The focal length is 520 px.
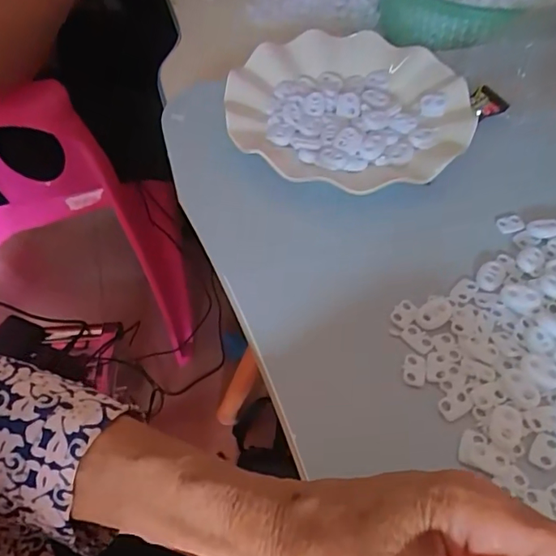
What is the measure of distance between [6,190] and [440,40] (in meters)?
0.62

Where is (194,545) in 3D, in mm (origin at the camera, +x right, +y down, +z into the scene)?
(-35, 113, 221)

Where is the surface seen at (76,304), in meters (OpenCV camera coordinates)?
(-0.544, 0.071, 1.413)

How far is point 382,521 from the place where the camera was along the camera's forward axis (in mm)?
178

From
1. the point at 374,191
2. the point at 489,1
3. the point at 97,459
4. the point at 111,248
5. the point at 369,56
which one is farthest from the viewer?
the point at 111,248

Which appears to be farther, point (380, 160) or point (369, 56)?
point (369, 56)

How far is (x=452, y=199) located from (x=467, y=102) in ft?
0.31

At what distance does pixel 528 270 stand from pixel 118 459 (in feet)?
0.84

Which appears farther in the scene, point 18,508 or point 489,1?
point 489,1

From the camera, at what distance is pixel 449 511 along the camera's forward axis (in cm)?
17.7

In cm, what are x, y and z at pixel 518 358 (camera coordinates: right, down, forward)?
(13.1, 4.4, 28.6)

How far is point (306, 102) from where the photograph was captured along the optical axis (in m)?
0.39

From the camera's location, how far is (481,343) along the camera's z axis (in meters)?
0.29

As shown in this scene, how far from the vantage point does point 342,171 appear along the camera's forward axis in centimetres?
35.3

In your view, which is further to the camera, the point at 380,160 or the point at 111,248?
the point at 111,248

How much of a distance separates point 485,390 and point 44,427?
0.22 metres

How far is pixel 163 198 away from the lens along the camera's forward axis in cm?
83.5

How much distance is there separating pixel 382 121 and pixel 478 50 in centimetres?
14.3

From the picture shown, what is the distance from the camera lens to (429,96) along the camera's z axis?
400mm

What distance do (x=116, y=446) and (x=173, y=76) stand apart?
0.67 m

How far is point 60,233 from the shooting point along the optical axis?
128.9 centimetres

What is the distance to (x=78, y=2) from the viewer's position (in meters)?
0.78

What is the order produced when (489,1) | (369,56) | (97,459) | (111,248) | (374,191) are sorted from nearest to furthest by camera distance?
(97,459)
(374,191)
(369,56)
(489,1)
(111,248)
